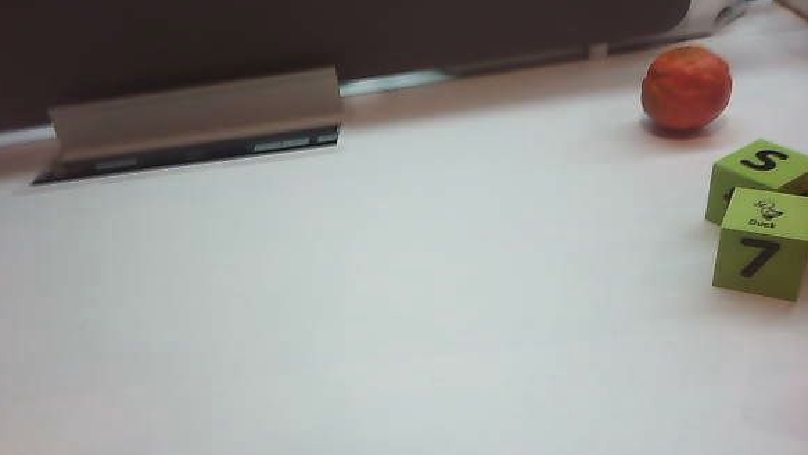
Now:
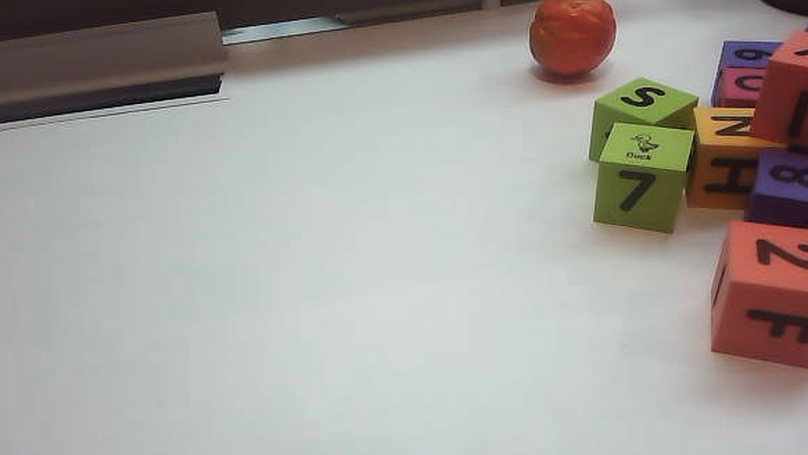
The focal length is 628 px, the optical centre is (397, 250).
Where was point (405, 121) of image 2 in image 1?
[513, 175]
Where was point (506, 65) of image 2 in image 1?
[616, 119]
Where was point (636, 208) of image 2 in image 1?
[759, 275]
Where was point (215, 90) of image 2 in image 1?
[333, 142]
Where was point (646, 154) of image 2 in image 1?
[769, 222]
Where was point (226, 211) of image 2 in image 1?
[345, 261]
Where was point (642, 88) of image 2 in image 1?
[763, 150]
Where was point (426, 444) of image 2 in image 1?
out of view
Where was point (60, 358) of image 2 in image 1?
[201, 396]
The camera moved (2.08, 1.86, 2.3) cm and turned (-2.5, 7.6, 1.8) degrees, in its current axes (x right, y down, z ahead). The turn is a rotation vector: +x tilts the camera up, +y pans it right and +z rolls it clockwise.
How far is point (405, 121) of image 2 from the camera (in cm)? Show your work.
In image 1: (513, 175)
Lens distortion: small
Corrected for the turn = (513, 175) rotated by (2.5, -7.6, -1.8) degrees = (426, 146)
Shift in y = 146 - 121 = 25 px
Pixels from centre = 146 - 250 = -104 px
Depth = (focal length * move down - pixels from centre * move ahead) / shift = (628 * 1.86 - (-104) * 2.3) / 25 = (1168.08 - (-239.2)) / 25 = 1407.28 / 25 = 56.3 cm
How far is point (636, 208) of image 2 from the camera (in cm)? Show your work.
In image 1: (759, 275)
Lens distortion: small
Corrected for the turn = (759, 275) rotated by (2.5, -7.6, -1.8) degrees = (655, 237)
Shift in y = 237 - 208 = 29 px
Pixels from centre = 237 - 250 = -13 px
Depth = (focal length * move down - pixels from centre * move ahead) / shift = (628 * 1.86 - (-13) * 2.3) / 29 = (1168.08 - (-29.9)) / 29 = 1197.98 / 29 = 41.3 cm
